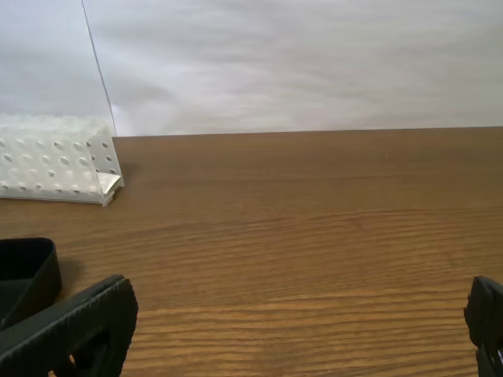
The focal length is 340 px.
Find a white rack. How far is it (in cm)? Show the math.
Pixel: (42, 157)
Endpoints: (42, 199), (46, 117)
Span in the image = sqrt((46 - 42)^2 + (199 - 117)^2) = 82 px
Real span ≈ 10.3 cm
Distance = focal length * real span / span in the image = 340 * 10.3 / 82 = 42.7 cm
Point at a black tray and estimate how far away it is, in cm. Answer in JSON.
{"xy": [14, 282], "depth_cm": 31.5}
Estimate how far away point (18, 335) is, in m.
0.062
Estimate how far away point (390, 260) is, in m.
0.360
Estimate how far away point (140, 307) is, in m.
0.096
